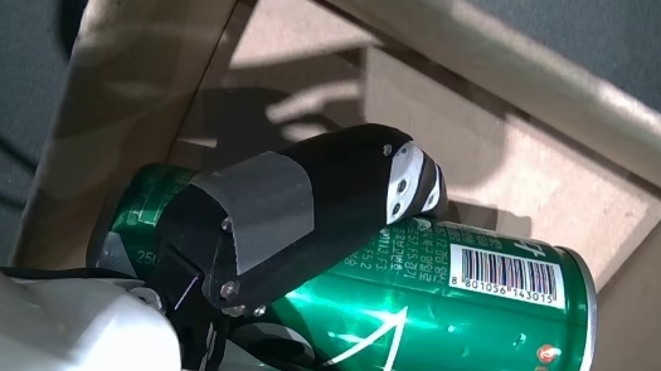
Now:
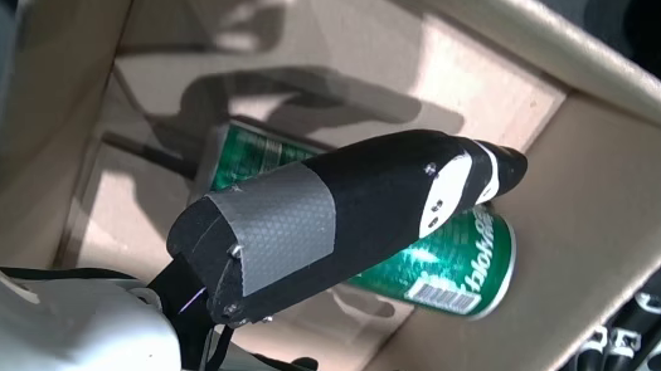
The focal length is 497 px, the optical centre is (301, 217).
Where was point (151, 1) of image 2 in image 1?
[216, 90]
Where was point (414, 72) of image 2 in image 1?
[487, 172]
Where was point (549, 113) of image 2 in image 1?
[648, 225]
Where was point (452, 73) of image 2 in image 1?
[531, 175]
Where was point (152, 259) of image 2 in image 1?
hidden
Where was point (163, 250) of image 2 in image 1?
hidden
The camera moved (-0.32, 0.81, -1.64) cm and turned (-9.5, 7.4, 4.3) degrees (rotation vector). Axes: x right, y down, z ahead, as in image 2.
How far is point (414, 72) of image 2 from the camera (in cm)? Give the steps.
Match in image 1: (487, 172)
Lens distortion: small
Without the rotation = (487, 172) rotated by (9.5, -7.4, -4.3) degrees = (414, 79)
Disparity in y = 79 - 72 = 7 px, too small to triangulate
Estimated depth ≈ 21.6 cm
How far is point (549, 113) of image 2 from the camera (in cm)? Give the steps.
Match in image 1: (648, 225)
Lens distortion: small
Without the rotation = (648, 225) rotated by (9.5, -7.4, -4.3) degrees = (561, 122)
Disparity in x = 561 - 549 = 12 px
Pixels from centre = 561 - 301 = 260 px
Depth = (focal length · move right - pixels from centre · move ahead) / disparity = (497 · (-0.32) - 260 · (-1.64)) / 12 = (-159.04 - (-426.4)) / 12 = 267.36 / 12 = 22.3 cm
